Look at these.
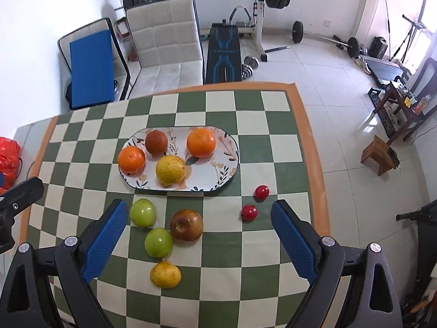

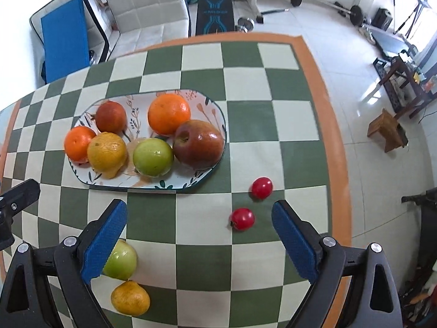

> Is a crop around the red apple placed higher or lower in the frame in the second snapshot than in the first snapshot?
Higher.
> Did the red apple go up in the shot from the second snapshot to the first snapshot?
No.
